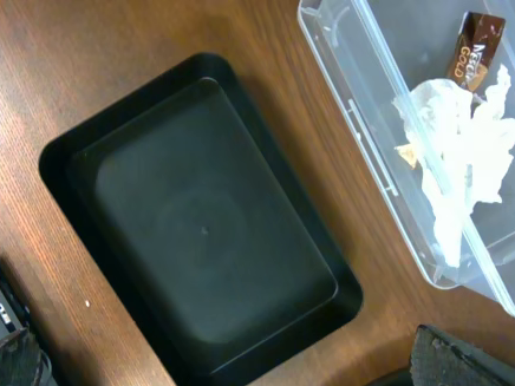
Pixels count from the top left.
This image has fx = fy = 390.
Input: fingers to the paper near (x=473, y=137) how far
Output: Approximately 34.1cm
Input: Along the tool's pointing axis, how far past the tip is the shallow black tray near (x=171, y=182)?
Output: Approximately 27.0cm
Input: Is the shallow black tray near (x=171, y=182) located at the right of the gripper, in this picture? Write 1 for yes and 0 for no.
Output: 0
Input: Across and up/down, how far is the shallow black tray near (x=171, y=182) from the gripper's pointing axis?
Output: Left 5.5cm and down 6.2cm
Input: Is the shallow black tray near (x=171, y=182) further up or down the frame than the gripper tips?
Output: Up
